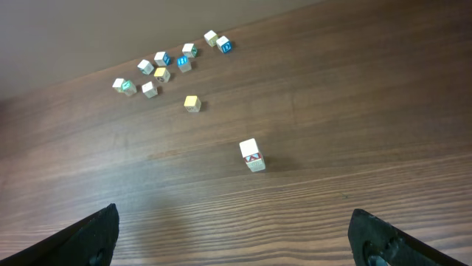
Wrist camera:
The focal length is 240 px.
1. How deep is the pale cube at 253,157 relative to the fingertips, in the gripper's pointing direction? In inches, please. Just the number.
12.1
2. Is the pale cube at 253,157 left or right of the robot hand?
right
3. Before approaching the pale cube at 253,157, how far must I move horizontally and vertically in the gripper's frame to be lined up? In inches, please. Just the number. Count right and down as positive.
(1.3, 6.0)
